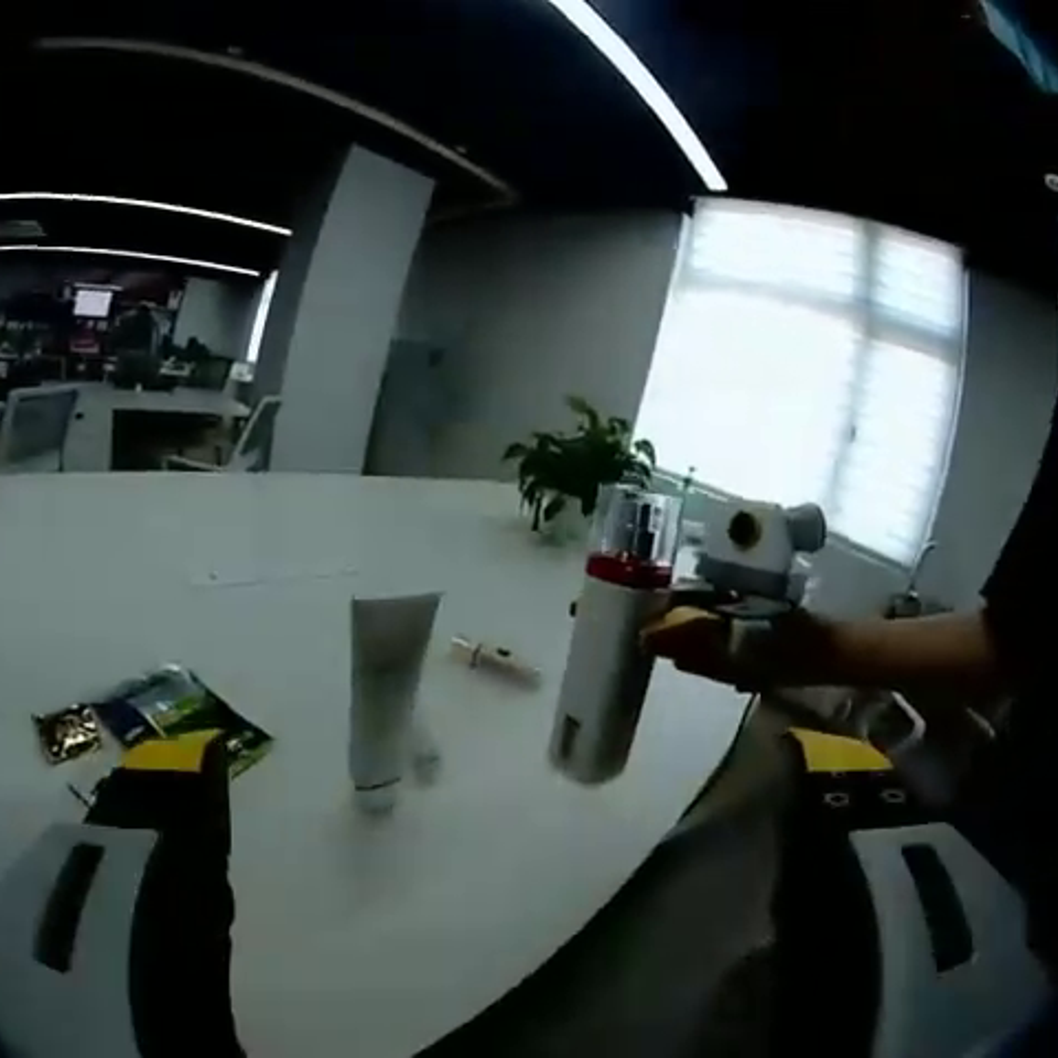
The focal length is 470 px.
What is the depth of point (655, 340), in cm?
246.7
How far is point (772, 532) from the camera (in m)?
0.27
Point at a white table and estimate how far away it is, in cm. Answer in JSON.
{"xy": [168, 552], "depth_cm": 57.7}
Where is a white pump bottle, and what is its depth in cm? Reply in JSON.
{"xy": [605, 662], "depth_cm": 21.9}
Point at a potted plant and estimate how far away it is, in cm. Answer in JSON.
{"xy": [580, 463], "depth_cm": 108.7}
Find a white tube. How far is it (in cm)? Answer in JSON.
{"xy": [391, 688], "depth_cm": 27.3}
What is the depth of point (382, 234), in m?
2.60
